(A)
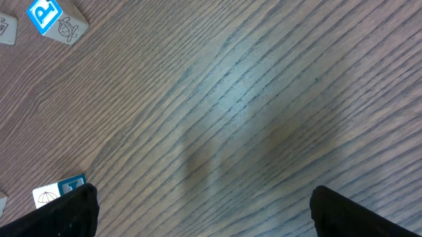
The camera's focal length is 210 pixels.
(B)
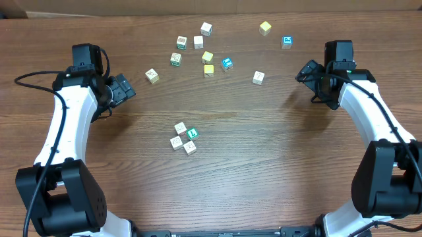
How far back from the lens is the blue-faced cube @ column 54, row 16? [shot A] about 18.8 centimetres
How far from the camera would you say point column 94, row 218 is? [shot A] about 8.9 centimetres
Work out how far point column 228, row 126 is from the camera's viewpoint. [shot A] about 18.0 centimetres
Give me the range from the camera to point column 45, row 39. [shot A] about 22.5 centimetres
